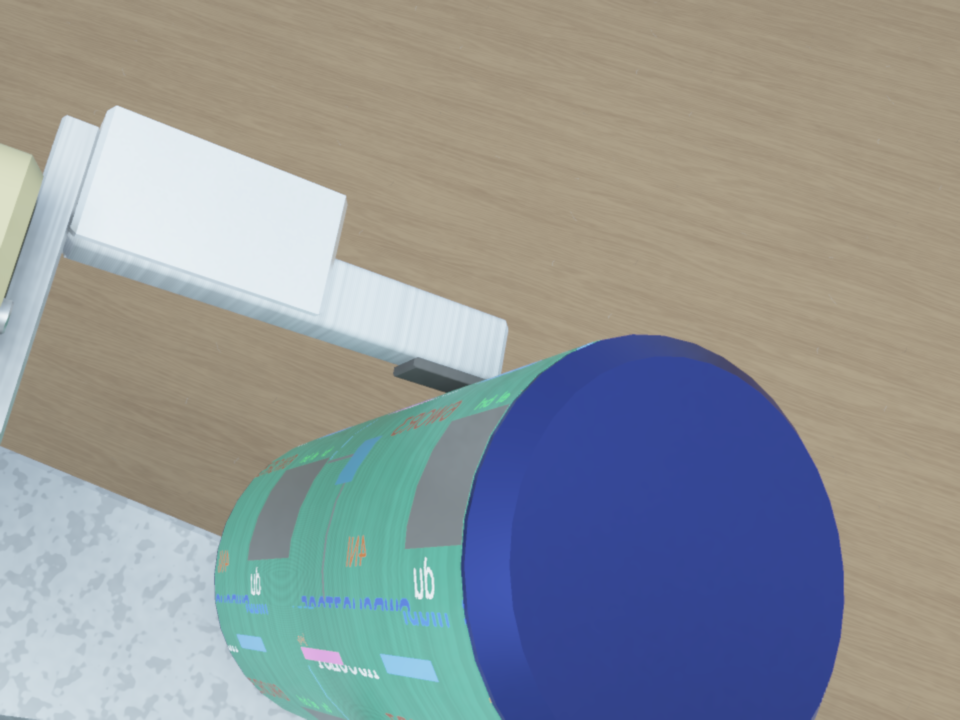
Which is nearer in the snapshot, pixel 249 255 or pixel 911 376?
pixel 249 255

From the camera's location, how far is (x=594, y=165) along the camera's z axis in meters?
1.314

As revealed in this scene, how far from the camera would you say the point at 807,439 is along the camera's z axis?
3.731ft

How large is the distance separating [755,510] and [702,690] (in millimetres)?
26

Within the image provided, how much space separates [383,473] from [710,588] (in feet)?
0.169

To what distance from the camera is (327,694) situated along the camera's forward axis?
0.177 m

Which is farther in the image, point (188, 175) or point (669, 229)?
point (669, 229)

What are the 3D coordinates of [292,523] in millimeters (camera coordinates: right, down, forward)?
(-34, 30, 183)

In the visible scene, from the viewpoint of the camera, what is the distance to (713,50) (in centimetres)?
139.8

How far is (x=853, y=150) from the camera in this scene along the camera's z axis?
1316 mm

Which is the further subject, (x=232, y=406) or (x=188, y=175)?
(x=232, y=406)

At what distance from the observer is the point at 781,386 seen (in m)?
1.167

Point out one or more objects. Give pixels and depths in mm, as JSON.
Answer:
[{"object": "can", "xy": [545, 552], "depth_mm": 125}]

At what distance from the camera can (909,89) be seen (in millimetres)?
1360

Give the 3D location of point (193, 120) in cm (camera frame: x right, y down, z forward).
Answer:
(-38.6, -32.2, 136.1)

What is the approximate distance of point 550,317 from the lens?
1214 mm

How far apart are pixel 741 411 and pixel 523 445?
0.037 m

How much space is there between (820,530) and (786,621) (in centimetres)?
1.5
